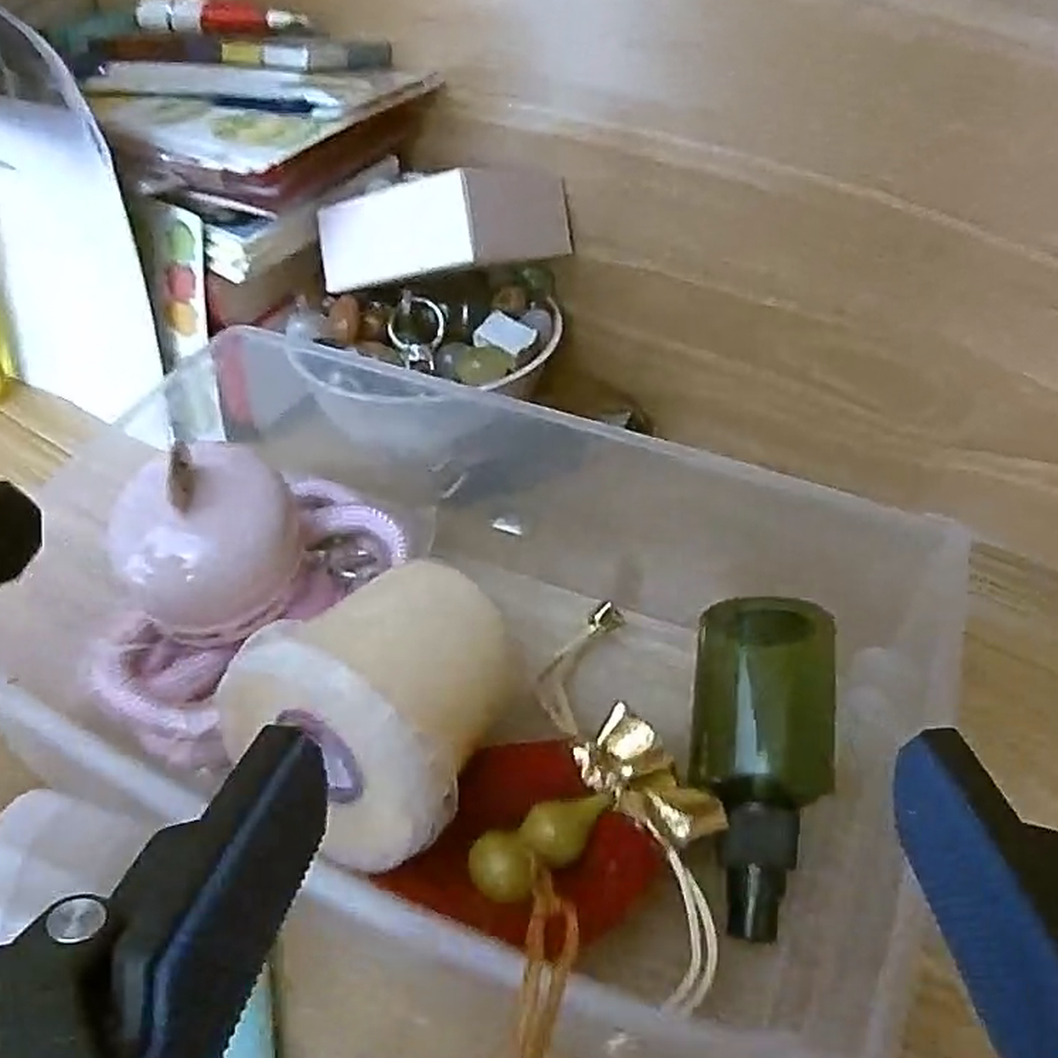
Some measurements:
(1) Tell me if the green bottle at (764, 711) is wider than 2 cm.
A) Yes
B) No
Solution: A) Yes
(2) Depth to the green bottle at (764, 711), please.
A) 48.6 cm
B) 104.2 cm
C) 22.7 cm
Solution: C) 22.7 cm
